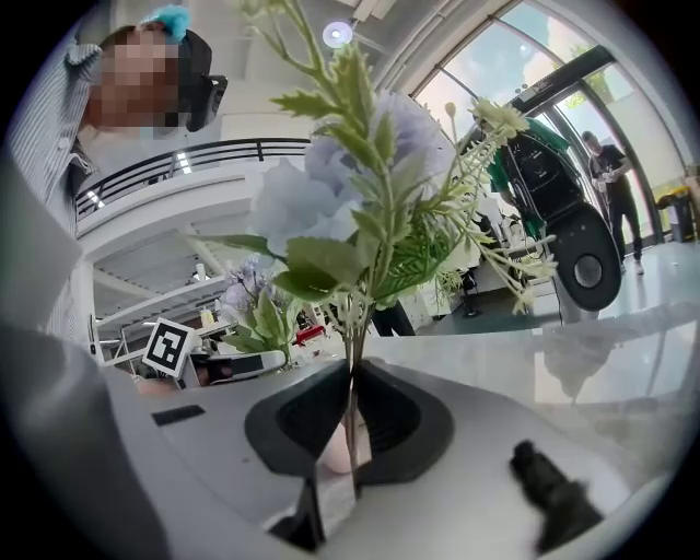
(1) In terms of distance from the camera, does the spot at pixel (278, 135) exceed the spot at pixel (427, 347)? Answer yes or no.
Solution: yes
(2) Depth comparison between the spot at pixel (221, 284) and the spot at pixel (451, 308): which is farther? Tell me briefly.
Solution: The spot at pixel (451, 308).
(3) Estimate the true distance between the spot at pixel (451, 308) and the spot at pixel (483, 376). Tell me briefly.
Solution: Around 2.99 metres, point to point.
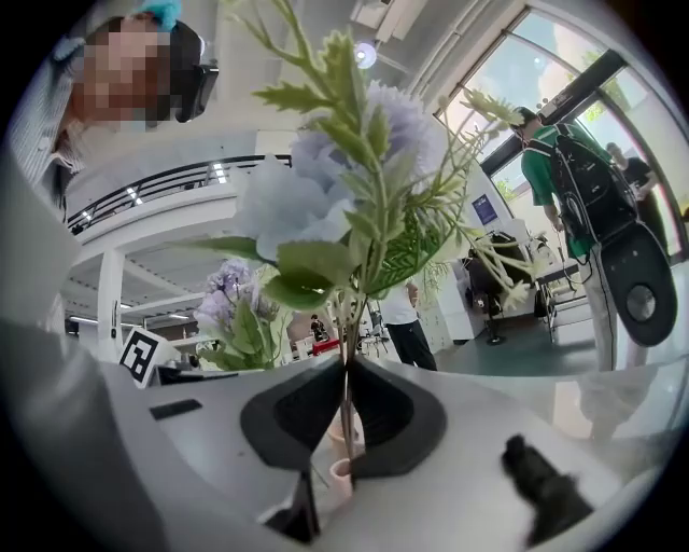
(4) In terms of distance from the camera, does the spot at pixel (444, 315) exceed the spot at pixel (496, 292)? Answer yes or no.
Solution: yes
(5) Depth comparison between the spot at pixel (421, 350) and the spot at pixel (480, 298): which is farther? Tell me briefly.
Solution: The spot at pixel (480, 298).
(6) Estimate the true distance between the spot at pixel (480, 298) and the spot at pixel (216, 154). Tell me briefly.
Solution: Around 7.56 metres, point to point.
